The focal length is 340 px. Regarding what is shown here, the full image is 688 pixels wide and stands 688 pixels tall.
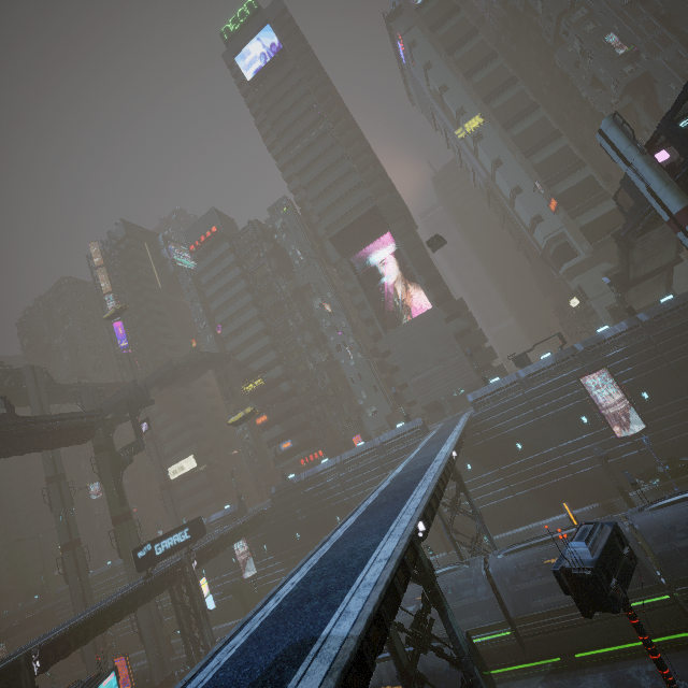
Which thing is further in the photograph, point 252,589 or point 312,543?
point 252,589

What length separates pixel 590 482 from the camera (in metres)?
33.5

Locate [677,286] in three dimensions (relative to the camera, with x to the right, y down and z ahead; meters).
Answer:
(45.57, -7.85, 46.97)

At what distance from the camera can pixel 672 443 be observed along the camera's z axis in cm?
3117

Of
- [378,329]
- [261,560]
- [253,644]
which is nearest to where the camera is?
[253,644]

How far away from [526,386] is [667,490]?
44.6 feet

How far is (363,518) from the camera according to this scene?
14.9 m

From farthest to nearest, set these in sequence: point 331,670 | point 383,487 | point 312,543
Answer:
1. point 312,543
2. point 383,487
3. point 331,670

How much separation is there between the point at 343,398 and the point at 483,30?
6848 cm

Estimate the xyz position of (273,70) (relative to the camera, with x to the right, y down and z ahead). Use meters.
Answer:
(-12.90, -50.10, 63.00)

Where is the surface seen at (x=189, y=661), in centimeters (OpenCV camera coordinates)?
(-1526, 3143, 3403)

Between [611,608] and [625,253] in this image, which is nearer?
[611,608]

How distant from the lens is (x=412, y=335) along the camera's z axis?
52406 millimetres

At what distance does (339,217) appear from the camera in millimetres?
55406

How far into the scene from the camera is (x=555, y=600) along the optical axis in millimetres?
19547

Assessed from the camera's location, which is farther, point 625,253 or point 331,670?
point 625,253

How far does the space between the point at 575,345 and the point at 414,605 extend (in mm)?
28749

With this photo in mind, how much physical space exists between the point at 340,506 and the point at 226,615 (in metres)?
25.2

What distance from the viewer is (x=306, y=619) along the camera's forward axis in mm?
8047

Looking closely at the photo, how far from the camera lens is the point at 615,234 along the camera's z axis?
32.6m

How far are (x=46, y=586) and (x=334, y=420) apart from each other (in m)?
73.4

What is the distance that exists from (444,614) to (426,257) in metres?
49.7

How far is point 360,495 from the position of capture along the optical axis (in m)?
42.3
